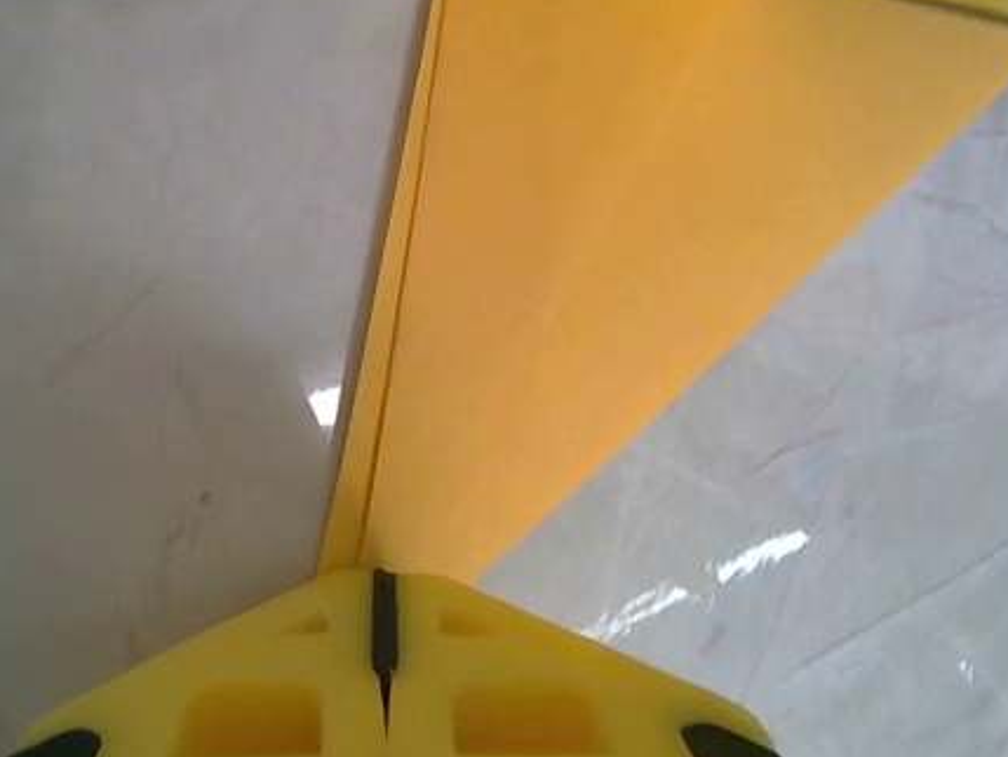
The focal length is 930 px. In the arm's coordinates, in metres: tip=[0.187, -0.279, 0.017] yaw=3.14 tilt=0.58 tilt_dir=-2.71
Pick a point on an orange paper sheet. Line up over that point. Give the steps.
Orange paper sheet: pixel (661, 116)
Spot straight below the gripper: (370, 611)
Offset right in the image ≈ 0.038 m
Offset up in the image ≈ 0.050 m
Image right, in the arm's axes = (cos(yaw), sin(yaw)) = (cos(3.14), sin(3.14)) = (-1.000, 0.002)
Image up, in the arm's axes = (-sin(yaw), cos(yaw)) = (-0.002, -1.000)
Move = offset right × image right + offset up × image up = 0.038 × (-1.000, 0.002) + 0.050 × (-0.002, -1.000) = (-0.038, -0.050) m
Target = tip + move = (0.187, -0.279) + (-0.038, -0.050) = (0.149, -0.329) m
Distance to move = √((-0.038)² + (-0.050)²) = 0.063 m
Lined up already (within 0.02 m)? 0.063 ≥ 0.02, so no
